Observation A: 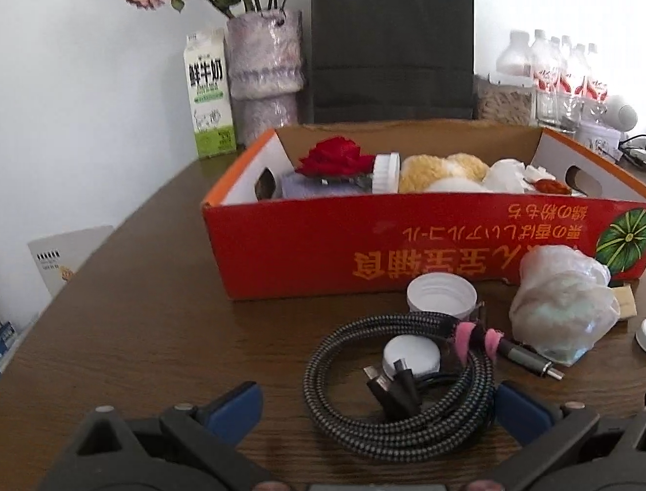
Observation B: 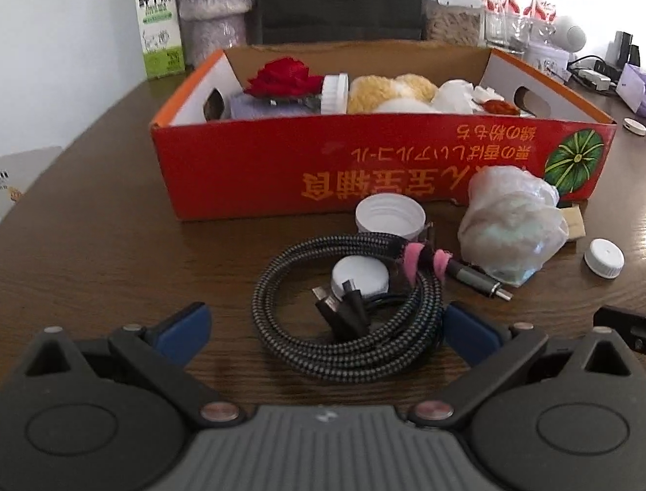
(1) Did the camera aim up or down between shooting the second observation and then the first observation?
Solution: up
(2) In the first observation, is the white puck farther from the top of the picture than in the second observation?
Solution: yes
